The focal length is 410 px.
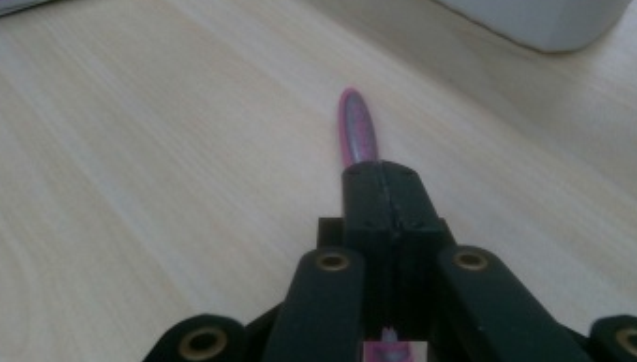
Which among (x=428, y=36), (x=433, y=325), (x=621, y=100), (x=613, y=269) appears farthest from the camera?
(x=428, y=36)

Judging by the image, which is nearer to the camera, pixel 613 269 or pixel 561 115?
pixel 613 269

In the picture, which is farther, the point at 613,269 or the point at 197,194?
the point at 197,194

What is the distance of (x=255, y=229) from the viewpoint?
0.145 metres

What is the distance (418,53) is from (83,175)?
0.477ft

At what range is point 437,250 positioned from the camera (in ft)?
0.248

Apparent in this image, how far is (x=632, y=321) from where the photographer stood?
0.188ft

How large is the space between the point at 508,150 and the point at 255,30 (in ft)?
0.402

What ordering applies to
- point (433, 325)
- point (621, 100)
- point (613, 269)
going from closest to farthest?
point (433, 325)
point (613, 269)
point (621, 100)

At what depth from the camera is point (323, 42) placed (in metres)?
0.179

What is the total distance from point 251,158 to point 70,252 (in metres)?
0.073

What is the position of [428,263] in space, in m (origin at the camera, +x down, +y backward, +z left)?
(0.015, -0.076, -0.020)

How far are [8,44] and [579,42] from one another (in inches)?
10.34

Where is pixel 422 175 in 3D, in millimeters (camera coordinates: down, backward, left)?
(-2, -145, -37)

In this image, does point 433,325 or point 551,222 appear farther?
point 551,222

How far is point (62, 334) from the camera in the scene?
0.139m

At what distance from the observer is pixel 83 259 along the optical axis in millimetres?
150

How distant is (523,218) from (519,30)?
3.01 inches

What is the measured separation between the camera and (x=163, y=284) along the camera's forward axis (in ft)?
0.464

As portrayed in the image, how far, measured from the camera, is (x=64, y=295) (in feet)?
0.475

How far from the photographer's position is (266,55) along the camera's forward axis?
7.09 inches

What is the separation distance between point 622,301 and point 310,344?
11.3 centimetres

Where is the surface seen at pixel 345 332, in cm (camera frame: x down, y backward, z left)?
(2.0, -5.6, -0.4)
